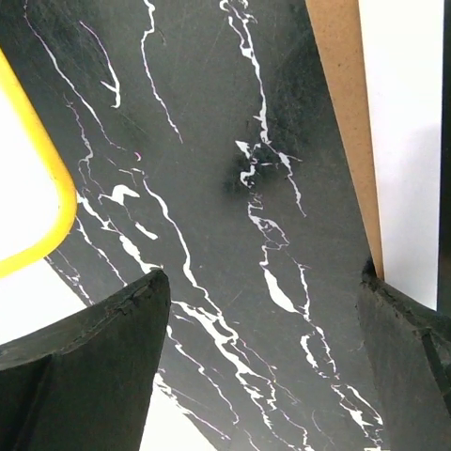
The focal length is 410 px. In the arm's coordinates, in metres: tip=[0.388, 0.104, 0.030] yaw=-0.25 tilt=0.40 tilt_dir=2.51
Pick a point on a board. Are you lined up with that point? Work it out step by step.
Board: at (343, 94)
Going straight down, the gripper lands at: (274, 254)
Offset right in the picture ≈ 0.020 m
Offset up in the picture ≈ 0.069 m
Picture right, in the arm's axes = (cos(yaw), sin(yaw)) = (cos(-0.25), sin(-0.25)) = (0.969, -0.247)
Picture up, in the arm's axes = (-sin(yaw), cos(yaw)) = (0.247, 0.969)
Move = offset right · picture right + offset up · picture up = 0.020 · (0.969, -0.247) + 0.069 · (0.247, 0.969) = (0.036, 0.062) m
Target = tip + move = (0.388, 0.104) + (0.036, 0.062) = (0.424, 0.166) m
Length of the move = √(0.036² + 0.062²) = 0.072 m
Lined up (within 0.02 m)? 0.072 ≥ 0.02, so no
